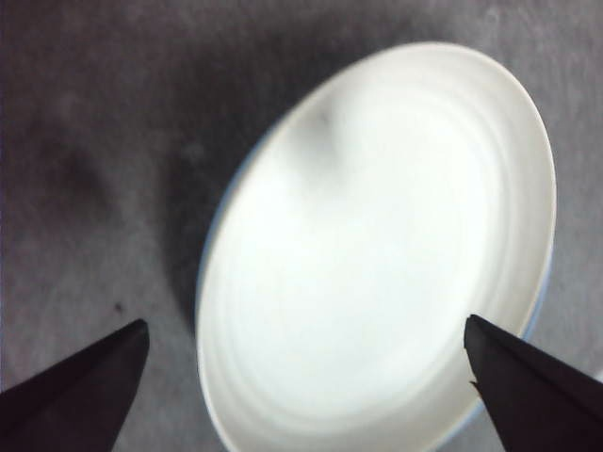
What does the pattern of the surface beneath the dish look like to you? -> Dark, mottled and blotchy
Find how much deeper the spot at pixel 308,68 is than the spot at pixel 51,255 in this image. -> 0.028 m
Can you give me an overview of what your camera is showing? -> I see a shallow white dish with a raised rim and a bluish outer edge, resting on a dark, mottled surface. It looks empty, and the dark tips of my gripper show at the lower left and lower right. The picture is a bit blurry.
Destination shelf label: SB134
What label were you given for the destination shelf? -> The destination shelf label is SB134.
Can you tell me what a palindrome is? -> A palindrome is a word or phrase that reads the same forwards and backwards, such as "level".
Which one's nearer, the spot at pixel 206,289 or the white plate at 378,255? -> the spot at pixel 206,289
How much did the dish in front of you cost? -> I can't tell what the dish cost from a photo.
